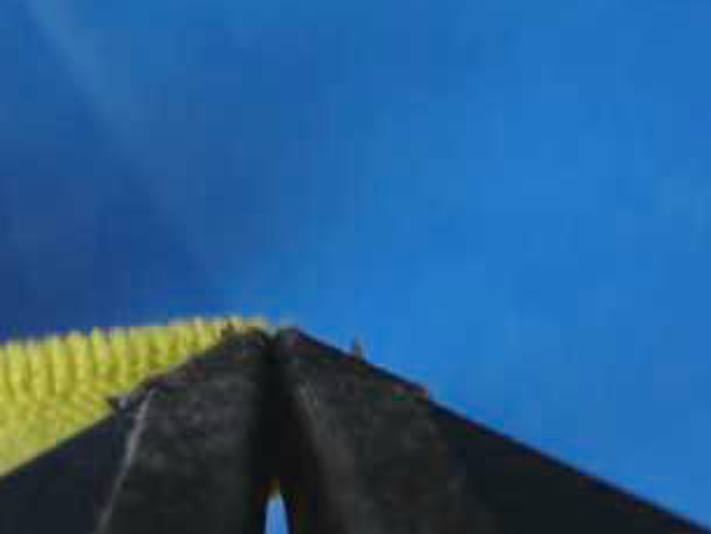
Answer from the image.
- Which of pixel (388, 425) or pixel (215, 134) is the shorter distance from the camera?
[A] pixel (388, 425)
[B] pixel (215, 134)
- [A]
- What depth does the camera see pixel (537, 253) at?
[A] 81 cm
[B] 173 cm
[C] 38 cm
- [C]
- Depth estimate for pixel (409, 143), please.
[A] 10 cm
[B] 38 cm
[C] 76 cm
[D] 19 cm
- [B]
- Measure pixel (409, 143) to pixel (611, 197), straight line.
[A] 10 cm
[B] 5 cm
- [B]
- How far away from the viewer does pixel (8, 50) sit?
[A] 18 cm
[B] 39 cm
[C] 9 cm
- [B]
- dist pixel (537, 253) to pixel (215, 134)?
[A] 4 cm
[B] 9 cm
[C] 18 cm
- [B]
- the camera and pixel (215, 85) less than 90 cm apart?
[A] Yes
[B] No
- [A]
